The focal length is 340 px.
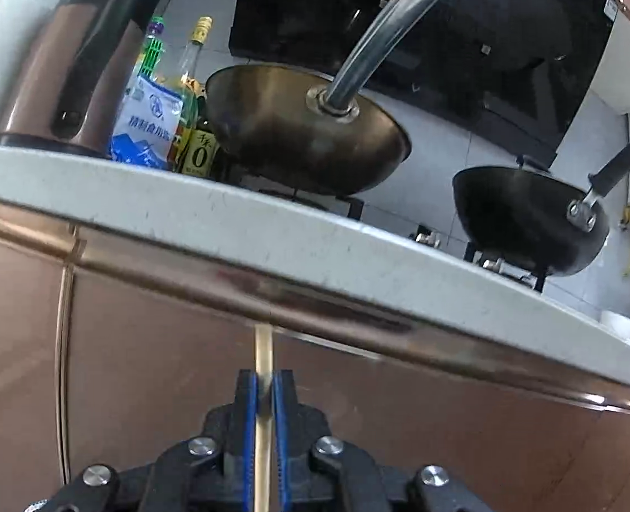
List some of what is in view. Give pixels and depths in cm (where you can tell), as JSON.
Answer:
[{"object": "kettle", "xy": [75, 65], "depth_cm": 23.4}, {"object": "pale wooden chopstick", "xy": [261, 493]}]

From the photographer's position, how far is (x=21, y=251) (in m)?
0.204

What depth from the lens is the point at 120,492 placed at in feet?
0.182

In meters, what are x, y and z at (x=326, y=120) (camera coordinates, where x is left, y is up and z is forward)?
(-0.017, 0.159, 0.382)

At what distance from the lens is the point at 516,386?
246 millimetres

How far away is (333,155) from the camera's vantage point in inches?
17.21

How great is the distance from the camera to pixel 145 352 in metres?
0.220

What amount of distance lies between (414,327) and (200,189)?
173mm

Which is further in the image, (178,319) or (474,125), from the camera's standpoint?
(474,125)

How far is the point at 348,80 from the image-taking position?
1.051ft

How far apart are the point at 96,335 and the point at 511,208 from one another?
0.547m

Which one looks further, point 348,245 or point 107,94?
point 107,94

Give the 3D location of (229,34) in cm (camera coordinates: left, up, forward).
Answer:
(17.8, 53.2, 66.8)

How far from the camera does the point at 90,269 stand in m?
0.211

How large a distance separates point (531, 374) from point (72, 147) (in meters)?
0.481

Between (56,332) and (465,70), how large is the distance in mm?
904

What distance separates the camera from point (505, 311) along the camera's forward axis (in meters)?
0.231

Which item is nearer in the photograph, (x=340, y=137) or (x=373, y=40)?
(x=373, y=40)
